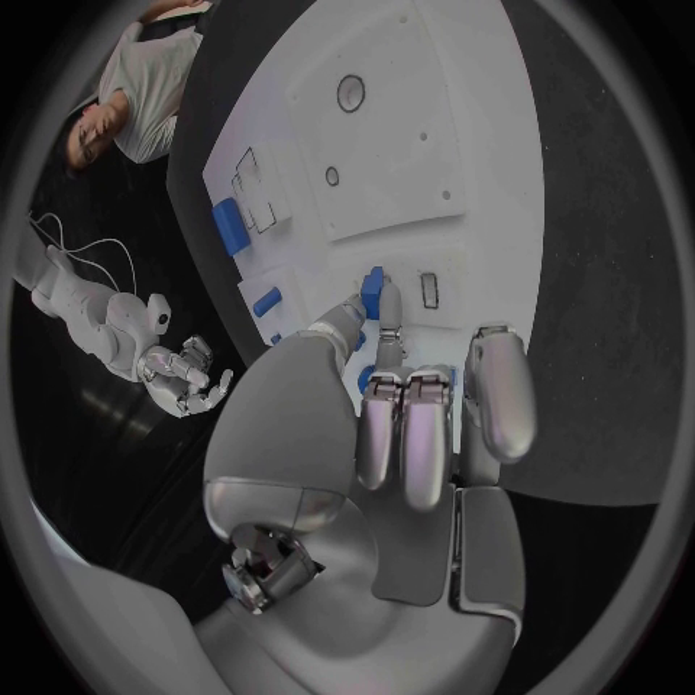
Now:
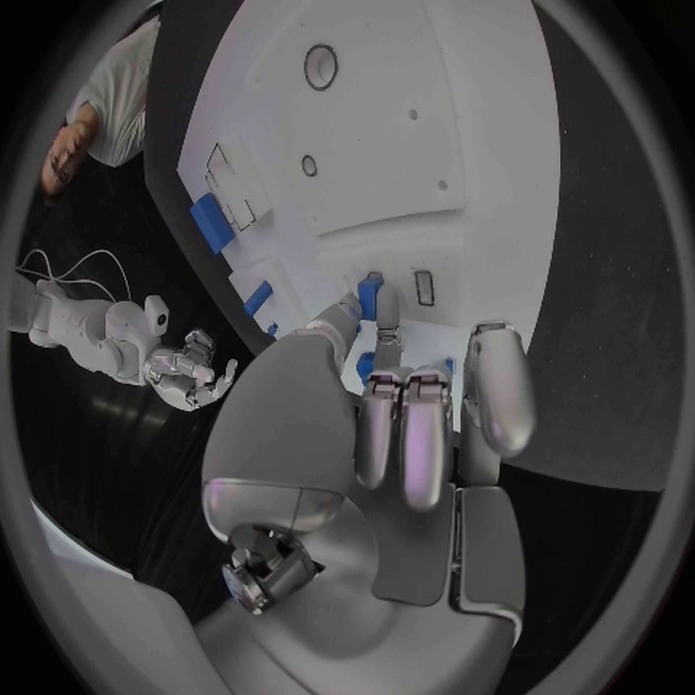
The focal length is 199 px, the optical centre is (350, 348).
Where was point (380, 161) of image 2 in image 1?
[394, 174]
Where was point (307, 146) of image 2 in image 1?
[332, 159]
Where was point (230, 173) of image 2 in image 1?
[256, 179]
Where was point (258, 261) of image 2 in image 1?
[270, 269]
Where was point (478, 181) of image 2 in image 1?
[476, 193]
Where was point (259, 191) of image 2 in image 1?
[282, 198]
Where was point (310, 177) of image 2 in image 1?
[332, 186]
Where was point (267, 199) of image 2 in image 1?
[288, 206]
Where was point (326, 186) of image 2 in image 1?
[346, 194]
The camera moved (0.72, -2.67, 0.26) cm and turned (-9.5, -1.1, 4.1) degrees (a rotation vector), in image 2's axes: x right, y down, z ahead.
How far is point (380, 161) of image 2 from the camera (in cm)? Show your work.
Match in image 1: (394, 174)
Lens distortion: too large to triangulate
Estimated depth ≈ 8.5 cm
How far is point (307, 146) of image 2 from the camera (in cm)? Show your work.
Match in image 1: (332, 159)
Lens distortion: too large to triangulate
Estimated depth ≈ 9.6 cm
